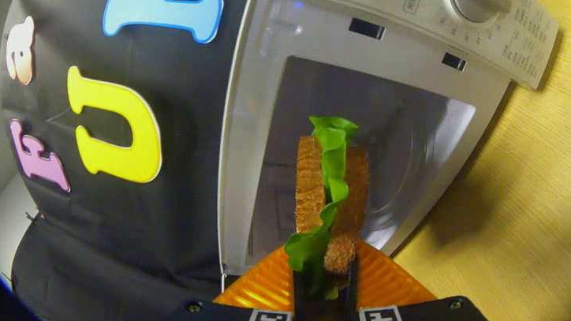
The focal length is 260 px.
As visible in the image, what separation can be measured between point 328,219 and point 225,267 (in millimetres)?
219

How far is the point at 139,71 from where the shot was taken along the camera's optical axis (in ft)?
1.403

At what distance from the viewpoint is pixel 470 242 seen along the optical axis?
0.700 feet

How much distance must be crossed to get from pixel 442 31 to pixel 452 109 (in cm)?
13.4

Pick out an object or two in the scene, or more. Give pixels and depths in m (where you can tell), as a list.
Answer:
- microwave oven (381, 28): 0.117 m
- sandwich (330, 199)

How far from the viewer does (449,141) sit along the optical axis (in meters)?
0.218

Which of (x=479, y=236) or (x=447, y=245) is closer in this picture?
(x=479, y=236)

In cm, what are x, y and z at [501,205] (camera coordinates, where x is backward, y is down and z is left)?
(-18.1, 6.0, -21.2)

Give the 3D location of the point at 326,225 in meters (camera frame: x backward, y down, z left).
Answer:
(-0.109, 0.034, -0.018)

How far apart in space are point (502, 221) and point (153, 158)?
636 millimetres

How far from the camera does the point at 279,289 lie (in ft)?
0.290

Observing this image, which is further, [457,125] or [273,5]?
[457,125]

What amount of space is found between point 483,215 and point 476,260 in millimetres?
60

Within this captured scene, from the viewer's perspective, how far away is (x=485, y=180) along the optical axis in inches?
8.13

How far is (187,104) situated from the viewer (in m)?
0.476

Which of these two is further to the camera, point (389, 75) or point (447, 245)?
point (447, 245)

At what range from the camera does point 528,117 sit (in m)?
0.150

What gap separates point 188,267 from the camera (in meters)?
0.688
